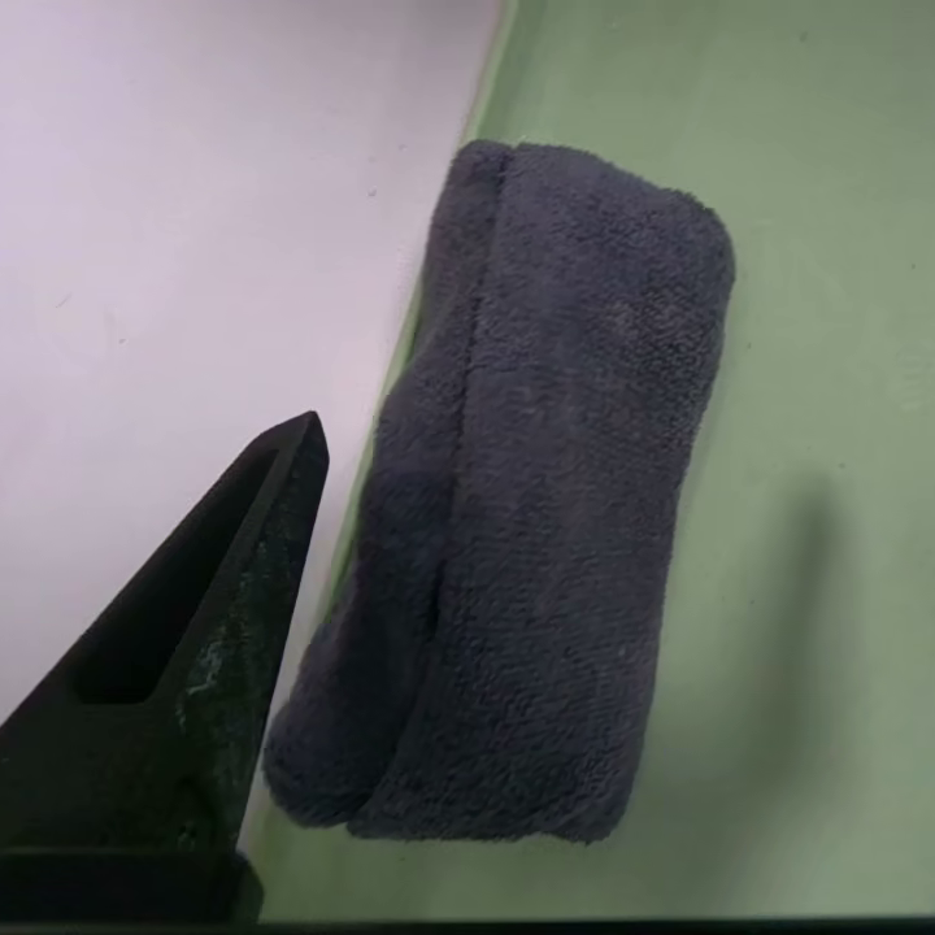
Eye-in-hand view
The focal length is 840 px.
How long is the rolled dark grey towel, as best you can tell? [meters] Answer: 0.117
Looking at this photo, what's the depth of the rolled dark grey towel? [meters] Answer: 0.127
